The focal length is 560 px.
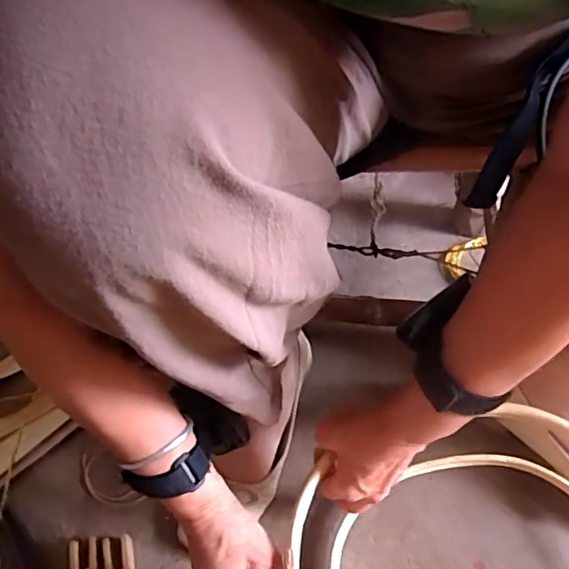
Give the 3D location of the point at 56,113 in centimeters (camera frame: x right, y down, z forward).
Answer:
(-6.1, -4.6, 16.5)

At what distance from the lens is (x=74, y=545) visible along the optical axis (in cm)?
53.6

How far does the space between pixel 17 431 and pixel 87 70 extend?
54.2 centimetres

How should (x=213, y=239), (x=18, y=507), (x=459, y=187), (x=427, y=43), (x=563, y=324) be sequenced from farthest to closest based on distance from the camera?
(x=459, y=187) → (x=18, y=507) → (x=427, y=43) → (x=563, y=324) → (x=213, y=239)

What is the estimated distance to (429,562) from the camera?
500 mm

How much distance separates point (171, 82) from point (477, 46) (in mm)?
229

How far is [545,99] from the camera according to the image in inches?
12.26

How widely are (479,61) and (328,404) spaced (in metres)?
0.411

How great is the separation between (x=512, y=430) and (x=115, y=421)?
394 mm

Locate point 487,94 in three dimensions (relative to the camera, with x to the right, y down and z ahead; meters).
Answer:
(0.134, -0.124, 0.367)

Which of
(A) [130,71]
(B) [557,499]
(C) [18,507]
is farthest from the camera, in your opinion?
(C) [18,507]

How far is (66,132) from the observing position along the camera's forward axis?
0.166 m

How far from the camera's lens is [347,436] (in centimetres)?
40.0

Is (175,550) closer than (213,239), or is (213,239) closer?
(213,239)

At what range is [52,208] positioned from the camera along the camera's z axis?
0.577 ft

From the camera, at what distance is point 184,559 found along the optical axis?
0.535 metres

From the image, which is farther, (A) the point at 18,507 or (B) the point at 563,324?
(A) the point at 18,507

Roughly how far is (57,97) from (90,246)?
4.3cm

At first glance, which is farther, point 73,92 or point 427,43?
point 427,43

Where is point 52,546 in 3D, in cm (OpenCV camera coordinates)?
(-22.6, 26.0, 55.7)

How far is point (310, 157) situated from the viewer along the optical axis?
22.6cm

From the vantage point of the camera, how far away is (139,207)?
175 mm
